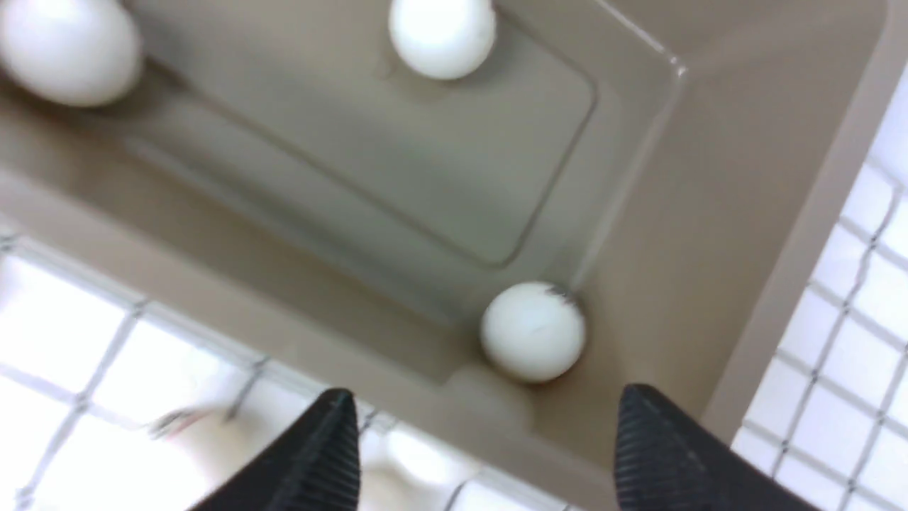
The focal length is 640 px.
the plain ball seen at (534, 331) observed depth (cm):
24
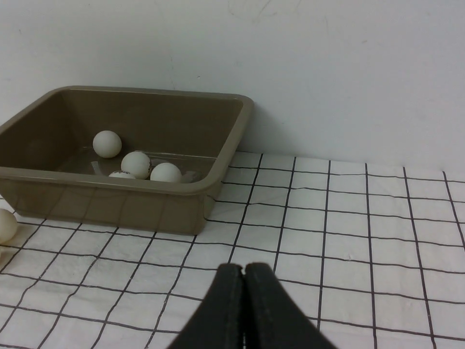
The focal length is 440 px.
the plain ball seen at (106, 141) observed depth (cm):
64
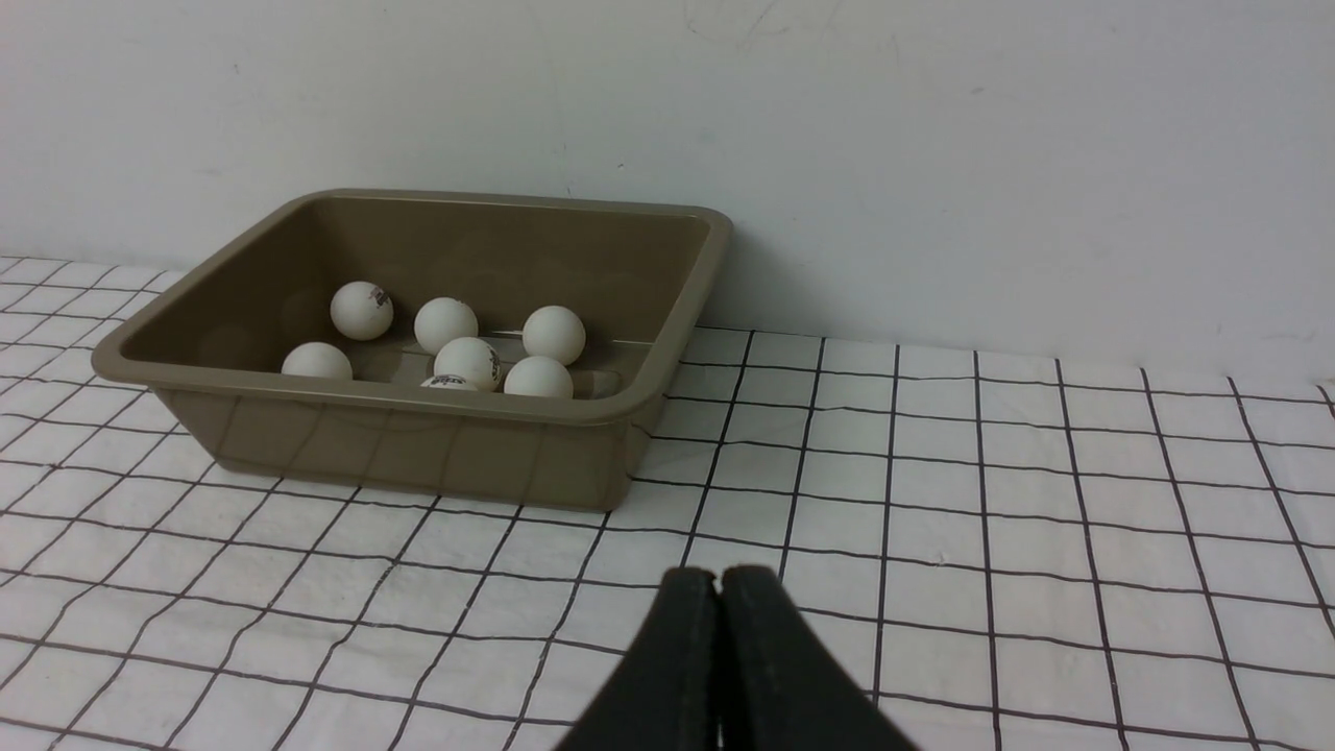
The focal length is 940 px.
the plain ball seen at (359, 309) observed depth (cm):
63
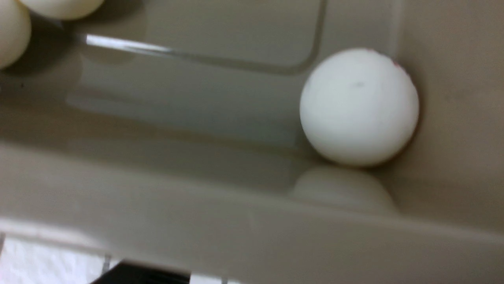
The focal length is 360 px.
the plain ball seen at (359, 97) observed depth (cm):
11
